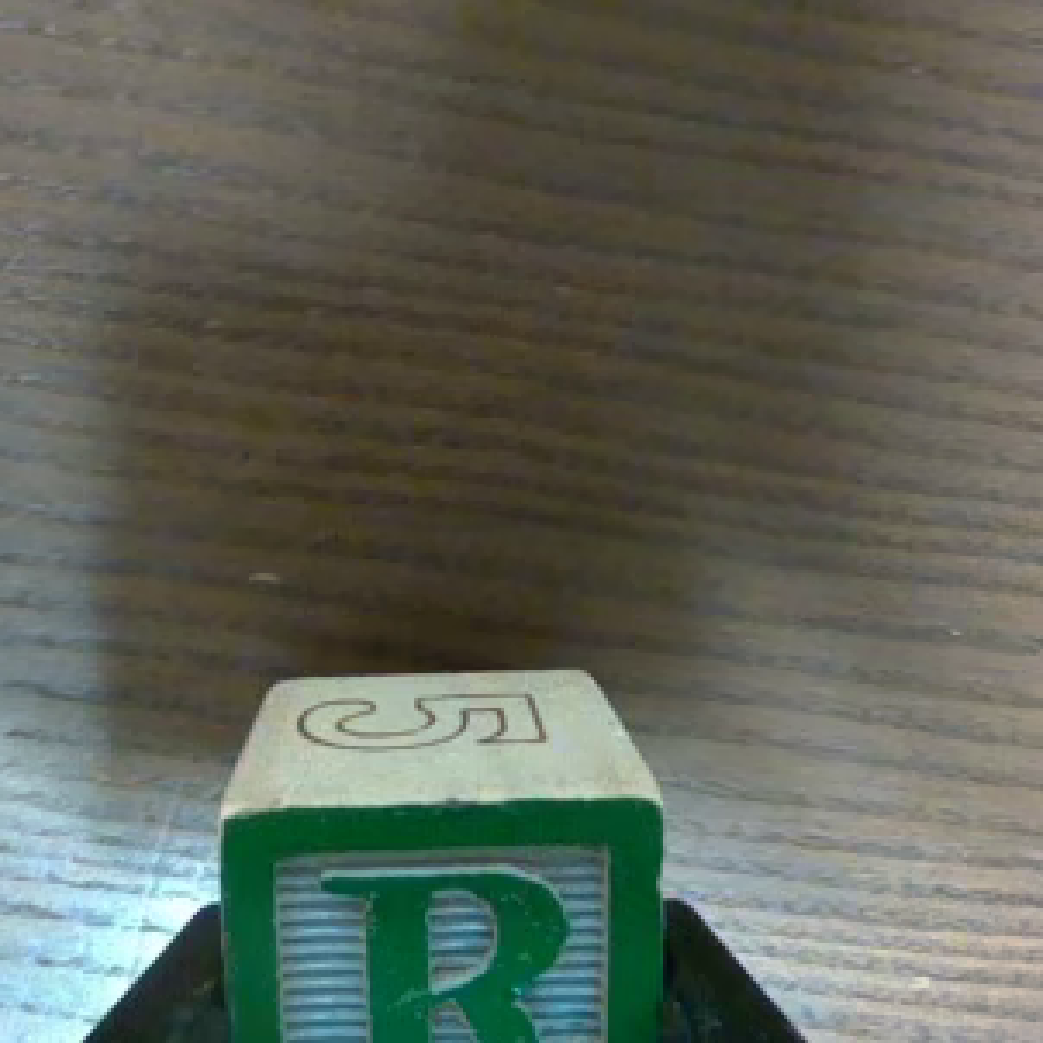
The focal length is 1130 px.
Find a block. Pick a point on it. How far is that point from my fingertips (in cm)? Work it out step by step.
Where the fingertips would meet: pixel (411, 972), depth ≈ 9.5 cm
Block: pixel (440, 799), depth ≈ 7.3 cm
Ahead = object depth - fingertip depth = 7.3 - 9.5 = -2.2 cm
Right of the fingertips ≈ 0.2 cm
Down from the fingertips ≈ -1.9 cm
Distance = sqrt(ahead^2 + right^2 + down^2) = sqrt((-2.2)^2 + 0.2^2 + (-1.9)^2) = 2.9 cm
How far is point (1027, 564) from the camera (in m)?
0.117
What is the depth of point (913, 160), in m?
0.109
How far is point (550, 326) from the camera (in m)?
0.110
